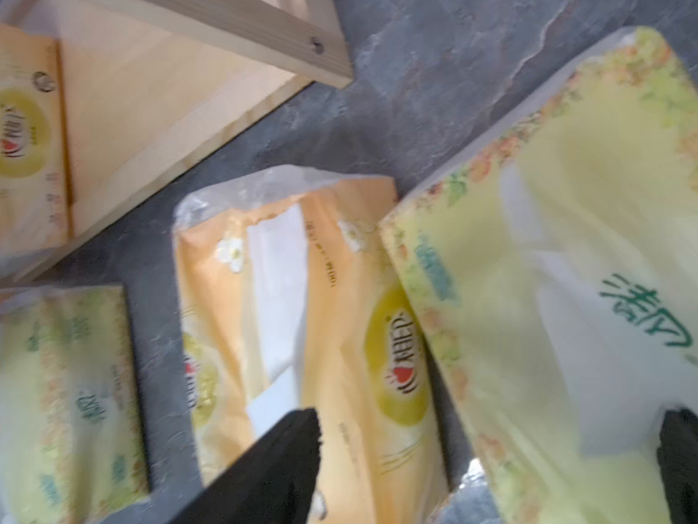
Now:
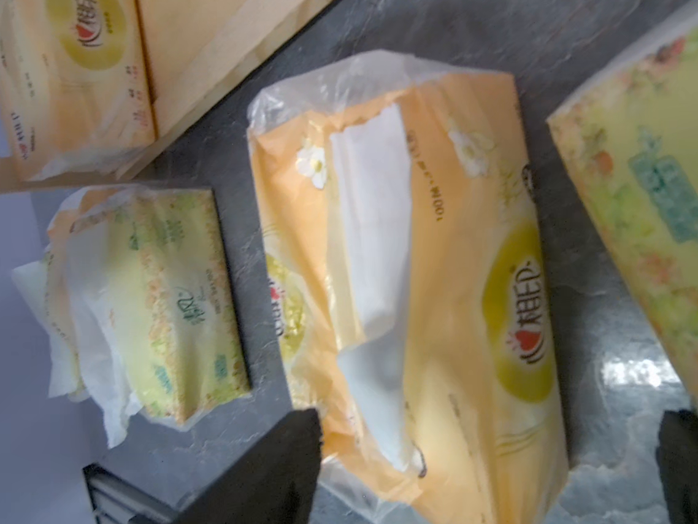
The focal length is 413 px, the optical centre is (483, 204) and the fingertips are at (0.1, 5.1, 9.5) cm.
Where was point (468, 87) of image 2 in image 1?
[354, 188]
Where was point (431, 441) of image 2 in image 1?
[328, 475]
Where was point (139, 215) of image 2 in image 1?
[43, 314]
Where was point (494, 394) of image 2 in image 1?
[375, 421]
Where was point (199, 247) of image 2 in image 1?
[106, 343]
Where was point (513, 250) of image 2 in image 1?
[387, 305]
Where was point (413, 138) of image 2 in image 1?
[311, 227]
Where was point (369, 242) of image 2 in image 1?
[275, 309]
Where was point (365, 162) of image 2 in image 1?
[273, 247]
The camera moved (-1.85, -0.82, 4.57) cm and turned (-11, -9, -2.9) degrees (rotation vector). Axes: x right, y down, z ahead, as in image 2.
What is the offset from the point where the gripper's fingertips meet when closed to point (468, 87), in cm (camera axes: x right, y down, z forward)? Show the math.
Match in image 1: (354, 188)
Lens distortion: small
Corrected for the turn = (354, 188) rotated by (11, 9, 2.9) degrees = (423, 104)
Parallax in x = 423 - 468 = -45 px
Pixels from centre = 423 - 483 = -60 px
Depth = (focal length · move right - pixels from centre · move ahead) / parallax = (413 · (-1.85) - (-60) · 4.57) / (-45) = (-764.05 - (-274.2)) / (-45) = -489.85 / (-45) = 10.9 cm
Right of the camera ≈ -0.4 cm
Down from the camera ≈ -2.9 cm
From the fingertips = (right, down, depth) - fingertips = (-0.4, -2.9, 10.9) - (0.1, 5.1, 9.5) = (-0.5, -8.0, 1.4) cm
If I closed now, would that point be between the fingertips? no
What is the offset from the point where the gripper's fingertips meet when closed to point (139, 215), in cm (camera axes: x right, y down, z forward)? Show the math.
Match in image 1: (43, 314)
Lens distortion: small
Corrected for the turn = (43, 314) rotated by (11, 9, 2.9) degrees = (168, 206)
Parallax in x = 168 - 139 = 29 px
Pixels from centre = 168 - 483 = -315 px
Depth = (focal length · move right - pixels from centre · move ahead) / parallax = (413 · (-1.85) - (-315) · 4.57) / 29 = (-764.05 - (-1439.55)) / 29 = 675.5 / 29 = 23.3 cm
Right of the camera = (x - centre x) · depth / focal length = (139 - 483) · 23.3 / 413 = -19.4 cm
Down from the camera = (y - centre y) · depth / focal length = (215 - 204) · 23.3 / 413 = 0.6 cm
From the fingertips = (right, down, depth) - fingertips = (-19.4, 0.6, 23.3) - (0.1, 5.1, 9.5) = (-19.5, -4.5, 13.8) cm
If I closed now, would that point be between the fingertips? no
